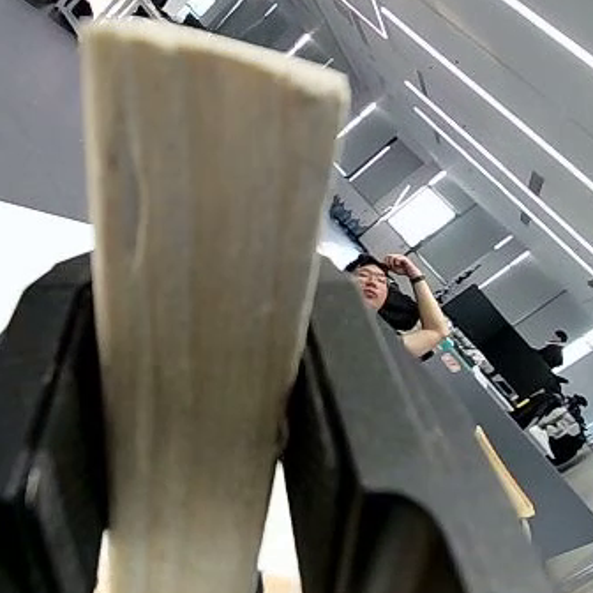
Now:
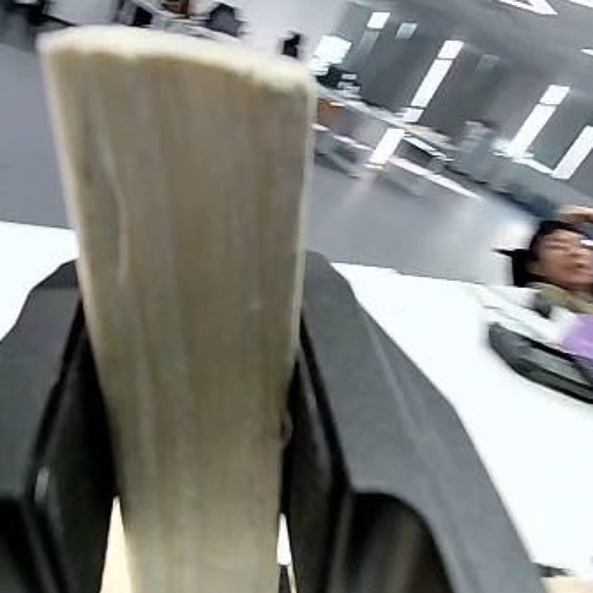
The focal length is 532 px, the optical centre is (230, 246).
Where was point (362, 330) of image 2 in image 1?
on the gripper
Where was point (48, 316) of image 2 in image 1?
on the gripper
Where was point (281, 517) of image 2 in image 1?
on the gripper
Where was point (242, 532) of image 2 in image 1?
moved
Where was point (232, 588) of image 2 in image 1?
moved
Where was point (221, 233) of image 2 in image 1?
moved
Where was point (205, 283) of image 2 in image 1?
moved
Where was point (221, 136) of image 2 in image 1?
moved
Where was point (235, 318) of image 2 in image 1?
moved
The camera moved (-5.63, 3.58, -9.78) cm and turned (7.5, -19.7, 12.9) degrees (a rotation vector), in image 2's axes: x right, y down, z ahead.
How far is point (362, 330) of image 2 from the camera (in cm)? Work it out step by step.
In image 1: it moves with the camera, so can't triangulate
Estimated depth ≈ 6.5 cm
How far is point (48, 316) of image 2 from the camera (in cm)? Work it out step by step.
In image 1: it moves with the camera, so can't triangulate
Estimated depth ≈ 6.7 cm
